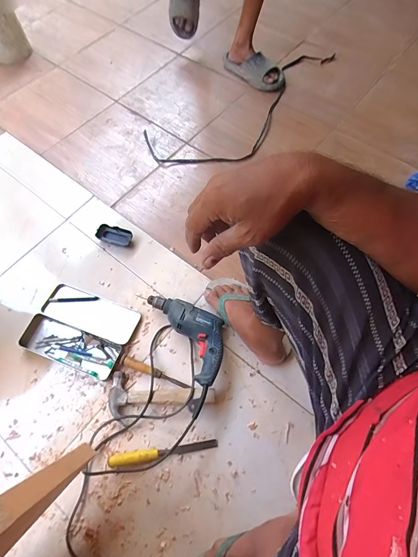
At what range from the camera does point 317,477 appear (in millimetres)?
365

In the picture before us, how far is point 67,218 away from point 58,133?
0.490 metres

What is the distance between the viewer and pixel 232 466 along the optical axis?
70.5 cm

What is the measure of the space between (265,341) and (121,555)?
524mm

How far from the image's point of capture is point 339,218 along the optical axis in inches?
12.38

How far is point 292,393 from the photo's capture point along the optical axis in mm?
766

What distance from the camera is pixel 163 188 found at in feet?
3.702

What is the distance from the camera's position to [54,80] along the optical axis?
4.842 feet

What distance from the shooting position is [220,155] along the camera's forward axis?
1.166 metres

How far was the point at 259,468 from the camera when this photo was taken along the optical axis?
2.302 feet

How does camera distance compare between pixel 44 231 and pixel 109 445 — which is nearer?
pixel 109 445

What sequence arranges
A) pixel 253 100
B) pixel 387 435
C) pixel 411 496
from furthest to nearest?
pixel 253 100 > pixel 387 435 > pixel 411 496

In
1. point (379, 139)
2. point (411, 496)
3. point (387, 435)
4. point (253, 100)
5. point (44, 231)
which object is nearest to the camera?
point (411, 496)

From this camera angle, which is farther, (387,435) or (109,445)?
(109,445)

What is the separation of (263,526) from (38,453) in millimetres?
512

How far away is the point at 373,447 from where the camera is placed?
313 millimetres

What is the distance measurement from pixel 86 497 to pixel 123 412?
18.0cm

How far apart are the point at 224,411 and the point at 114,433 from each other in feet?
0.854

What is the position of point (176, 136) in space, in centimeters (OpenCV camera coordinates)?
(-12.6, -55.1, 124.0)

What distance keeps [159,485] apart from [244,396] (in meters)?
0.268

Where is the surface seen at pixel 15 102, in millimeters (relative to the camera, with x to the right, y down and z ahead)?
(-860, -785, 1418)

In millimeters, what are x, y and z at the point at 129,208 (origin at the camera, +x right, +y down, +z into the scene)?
(-273, -240, 1089)

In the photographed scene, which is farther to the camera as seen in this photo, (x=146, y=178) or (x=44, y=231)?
(x=146, y=178)
